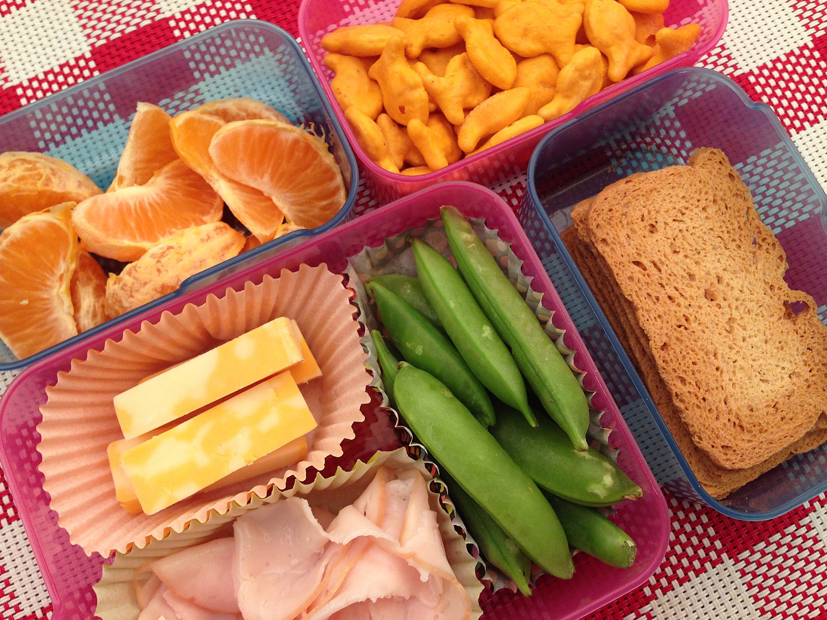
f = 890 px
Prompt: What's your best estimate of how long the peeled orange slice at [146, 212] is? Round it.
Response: 4 cm

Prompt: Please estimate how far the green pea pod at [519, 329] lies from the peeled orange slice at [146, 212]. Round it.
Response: 11 cm

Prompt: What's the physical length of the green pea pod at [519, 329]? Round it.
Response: 8 cm

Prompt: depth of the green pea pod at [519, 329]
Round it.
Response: 24 cm

